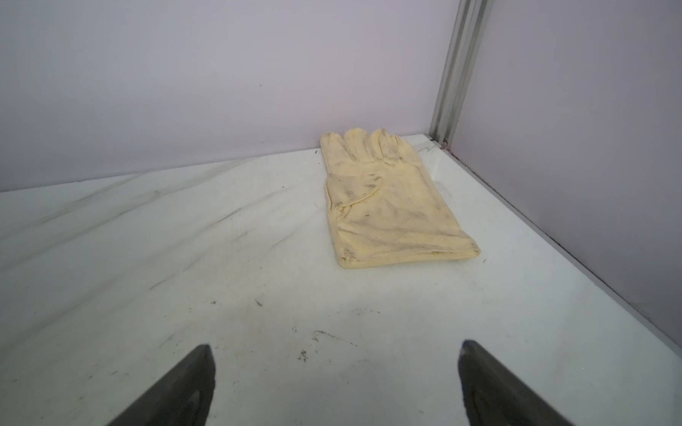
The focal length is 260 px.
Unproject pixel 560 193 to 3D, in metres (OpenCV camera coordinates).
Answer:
(0.259, -0.021, 0.310)

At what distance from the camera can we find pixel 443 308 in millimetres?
208

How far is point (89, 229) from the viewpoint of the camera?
25.6 centimetres

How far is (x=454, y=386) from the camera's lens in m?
0.17

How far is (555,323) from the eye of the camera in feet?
0.67

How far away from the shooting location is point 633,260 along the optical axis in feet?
0.85

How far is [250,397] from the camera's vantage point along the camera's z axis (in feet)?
0.52

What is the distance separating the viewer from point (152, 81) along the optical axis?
30.7cm

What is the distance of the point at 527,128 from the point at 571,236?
133mm

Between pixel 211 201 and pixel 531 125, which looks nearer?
pixel 211 201

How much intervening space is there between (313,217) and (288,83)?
19.6 centimetres

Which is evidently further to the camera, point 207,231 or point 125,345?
point 207,231

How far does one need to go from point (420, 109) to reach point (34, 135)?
1.775 ft

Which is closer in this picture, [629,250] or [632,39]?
[632,39]

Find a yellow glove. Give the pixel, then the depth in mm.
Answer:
(392, 209), 284 mm

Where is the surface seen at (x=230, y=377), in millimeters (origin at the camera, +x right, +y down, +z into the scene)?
(-73, 101, 167)

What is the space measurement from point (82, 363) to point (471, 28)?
0.53m

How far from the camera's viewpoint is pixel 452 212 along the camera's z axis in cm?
29.2
